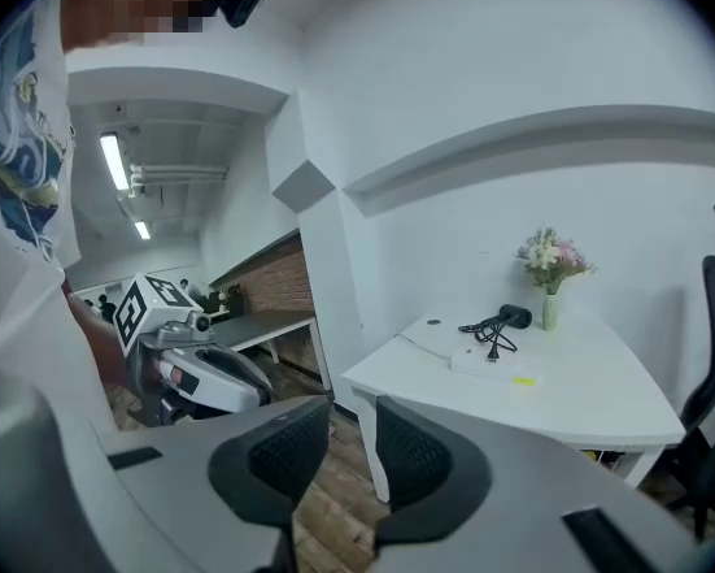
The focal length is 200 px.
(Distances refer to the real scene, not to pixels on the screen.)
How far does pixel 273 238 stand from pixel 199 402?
181.9 cm

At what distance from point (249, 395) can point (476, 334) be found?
0.718m

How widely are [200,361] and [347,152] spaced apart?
111.8 centimetres

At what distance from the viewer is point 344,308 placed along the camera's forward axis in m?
1.119

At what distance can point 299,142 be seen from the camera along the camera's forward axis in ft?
2.929

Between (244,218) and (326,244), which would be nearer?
(326,244)

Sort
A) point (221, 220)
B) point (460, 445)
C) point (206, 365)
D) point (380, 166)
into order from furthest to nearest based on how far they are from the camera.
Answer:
1. point (221, 220)
2. point (380, 166)
3. point (206, 365)
4. point (460, 445)

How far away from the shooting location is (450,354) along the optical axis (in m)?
0.557

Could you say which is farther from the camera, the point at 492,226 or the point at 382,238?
the point at 382,238

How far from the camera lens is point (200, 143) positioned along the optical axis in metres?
2.024

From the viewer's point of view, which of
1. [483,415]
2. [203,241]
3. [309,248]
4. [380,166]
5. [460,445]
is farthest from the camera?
[203,241]

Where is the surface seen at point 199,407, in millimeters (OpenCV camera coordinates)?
(-184, 138, 165)

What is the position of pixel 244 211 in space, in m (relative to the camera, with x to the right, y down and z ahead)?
(-1.373, -0.938, 2.137)

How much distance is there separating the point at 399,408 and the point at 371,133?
1.090 metres

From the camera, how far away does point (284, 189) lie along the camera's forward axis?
1.094m

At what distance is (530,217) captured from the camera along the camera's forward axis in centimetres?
60.7

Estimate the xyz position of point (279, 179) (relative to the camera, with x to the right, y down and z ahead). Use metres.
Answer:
(-0.465, -0.647, 1.065)

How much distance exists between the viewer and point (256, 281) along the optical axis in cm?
257.7

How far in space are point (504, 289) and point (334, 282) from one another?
0.869 meters

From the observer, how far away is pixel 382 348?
69.0 centimetres

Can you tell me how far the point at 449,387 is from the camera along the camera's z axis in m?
0.405

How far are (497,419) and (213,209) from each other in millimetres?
4695

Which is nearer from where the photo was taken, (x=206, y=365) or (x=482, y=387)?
(x=206, y=365)
